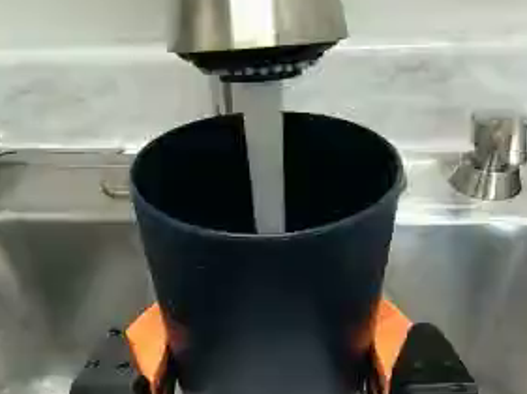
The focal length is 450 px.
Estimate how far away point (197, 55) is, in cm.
12.2
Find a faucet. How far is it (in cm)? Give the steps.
Location: (484, 173)
Edge pixels: (482, 200), (499, 111)
Apparent size = √((499 − 482)² + (200 − 111)²) = 91 px
Real size ≈ 6.7 cm
Distance = focal length × real size / apparent size = 450 × 6.7 / 91 = 33.1 cm
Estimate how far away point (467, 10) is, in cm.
39.4
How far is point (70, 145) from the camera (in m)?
0.470
